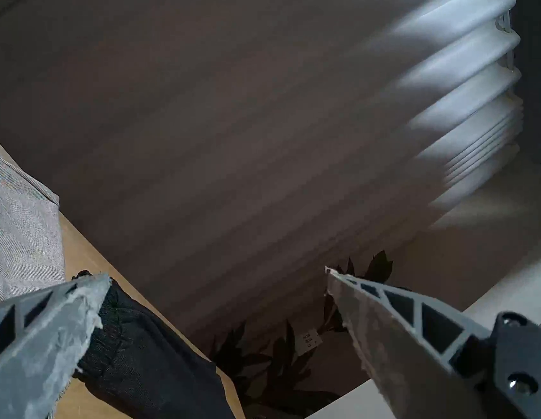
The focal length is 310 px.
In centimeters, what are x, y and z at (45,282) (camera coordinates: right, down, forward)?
(-20.5, 7.0, 25.4)

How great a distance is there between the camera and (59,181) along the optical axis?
0.895 m

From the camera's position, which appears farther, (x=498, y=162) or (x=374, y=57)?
(x=498, y=162)

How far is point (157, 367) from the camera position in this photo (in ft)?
1.372

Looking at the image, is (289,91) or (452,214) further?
(452,214)

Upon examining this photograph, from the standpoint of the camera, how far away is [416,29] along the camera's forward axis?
48.49 inches

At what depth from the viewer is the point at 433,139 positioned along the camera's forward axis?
1568mm

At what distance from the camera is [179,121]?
980 millimetres

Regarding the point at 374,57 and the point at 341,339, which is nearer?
the point at 374,57

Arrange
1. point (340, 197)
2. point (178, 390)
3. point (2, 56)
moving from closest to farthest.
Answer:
point (178, 390) → point (2, 56) → point (340, 197)

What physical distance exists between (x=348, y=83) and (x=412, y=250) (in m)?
1.133

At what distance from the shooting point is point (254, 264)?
1434mm

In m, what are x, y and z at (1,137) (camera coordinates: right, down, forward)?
(-0.784, -0.209, 0.753)

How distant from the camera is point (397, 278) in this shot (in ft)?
5.878

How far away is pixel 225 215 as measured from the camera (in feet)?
4.044

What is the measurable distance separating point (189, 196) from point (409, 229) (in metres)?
1.319

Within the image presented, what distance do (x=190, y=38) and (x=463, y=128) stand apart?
1504mm

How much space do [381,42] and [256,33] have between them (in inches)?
21.32

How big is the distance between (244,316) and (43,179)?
44.57 inches

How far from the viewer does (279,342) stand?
1.390 meters

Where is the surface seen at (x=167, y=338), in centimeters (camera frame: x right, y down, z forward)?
(-17.6, 22.9, 52.8)

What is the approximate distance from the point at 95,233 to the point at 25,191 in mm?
817

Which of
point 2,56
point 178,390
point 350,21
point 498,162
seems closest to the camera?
point 178,390
